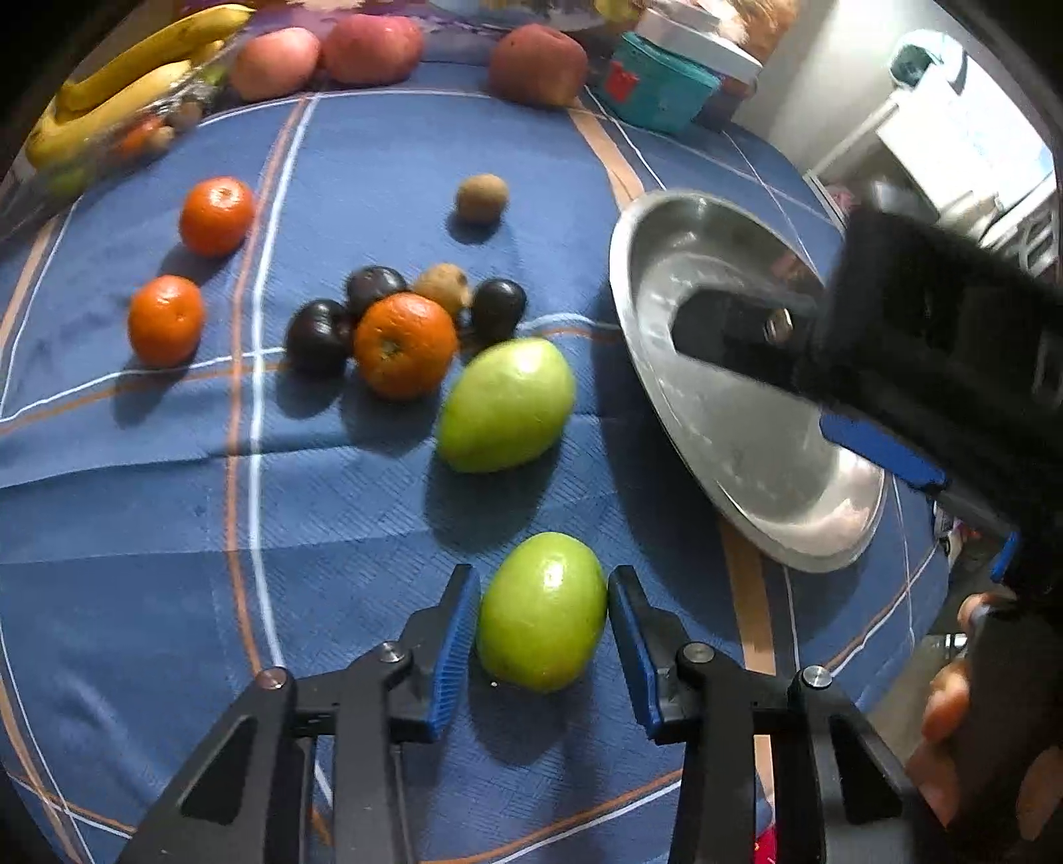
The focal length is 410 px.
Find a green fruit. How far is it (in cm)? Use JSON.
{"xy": [542, 612], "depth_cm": 10.1}
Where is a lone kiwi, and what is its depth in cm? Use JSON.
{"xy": [482, 198], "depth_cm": 15.7}
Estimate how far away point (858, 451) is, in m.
0.121
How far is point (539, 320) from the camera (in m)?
0.168
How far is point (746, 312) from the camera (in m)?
0.064
